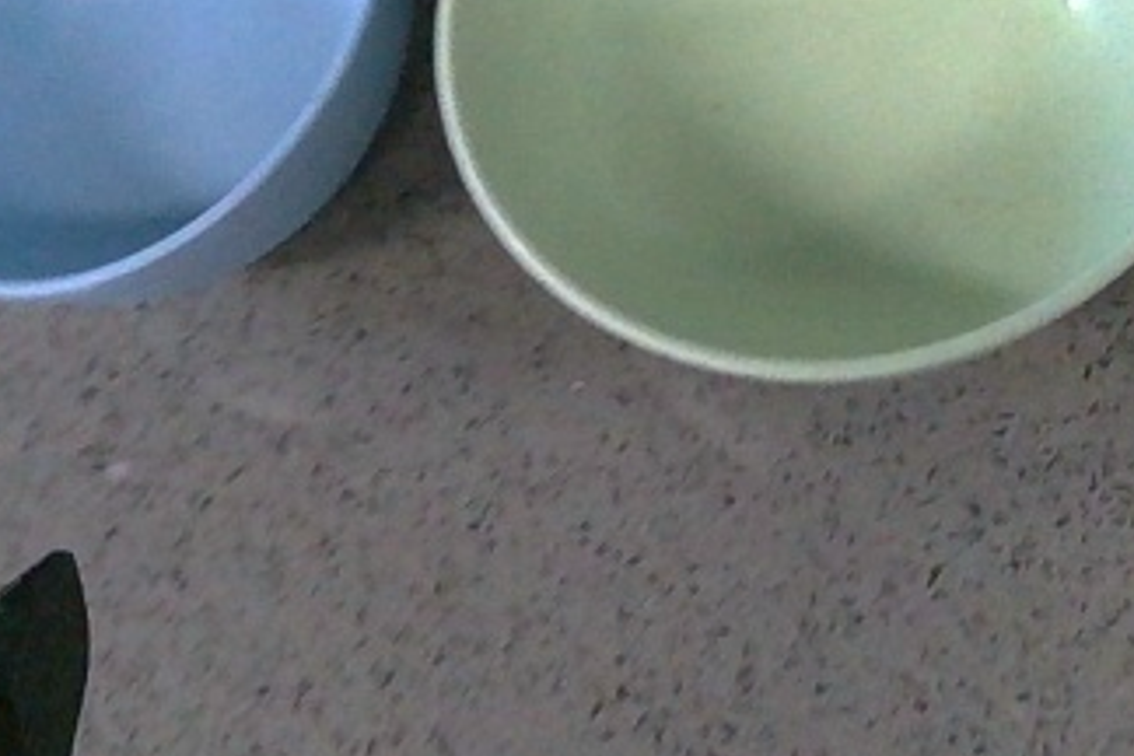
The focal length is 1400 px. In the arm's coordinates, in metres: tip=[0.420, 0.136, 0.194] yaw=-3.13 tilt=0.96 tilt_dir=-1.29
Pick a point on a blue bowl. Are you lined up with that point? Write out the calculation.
Blue bowl: pixel (110, 43)
Going straight down, the gripper lands at: (877, 747)
Offset right in the image ≈ -0.160 m
Offset up in the image ≈ 0.157 m
Image right, in the arm's axes = (cos(yaw), sin(yaw)) = (cos(-3.13), sin(-3.13)) = (-1.000, -0.012)
Image up, in the arm's axes = (-sin(yaw), cos(yaw)) = (0.012, -1.000)
Move = offset right * image right + offset up * image up = -0.160 * (-1.000, -0.012) + 0.157 * (0.012, -1.000) = (0.162, -0.155) m
New position = tip + move = (0.420, 0.136) + (0.162, -0.155) = (0.582, -0.019) m
Distance to move = sqrt(0.162^2 + (-0.155)^2) = 0.224 m
Lined up (within 0.02 m)? 0.224 >= 0.02, so no
